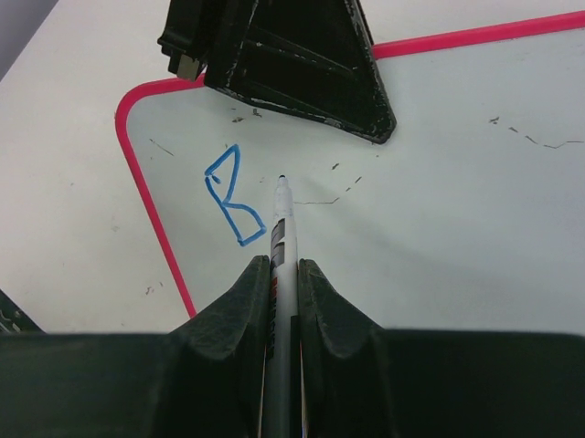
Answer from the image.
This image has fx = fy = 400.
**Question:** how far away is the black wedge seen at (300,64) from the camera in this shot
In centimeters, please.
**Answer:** 16.0

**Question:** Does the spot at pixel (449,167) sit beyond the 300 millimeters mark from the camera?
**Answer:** nope

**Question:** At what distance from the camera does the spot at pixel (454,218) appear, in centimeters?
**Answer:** 20.6

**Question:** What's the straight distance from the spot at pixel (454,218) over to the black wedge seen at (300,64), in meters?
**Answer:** 0.112

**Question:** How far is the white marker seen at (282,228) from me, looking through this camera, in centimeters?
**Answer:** 15.0

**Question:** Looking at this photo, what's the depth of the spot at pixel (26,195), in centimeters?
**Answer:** 48.2

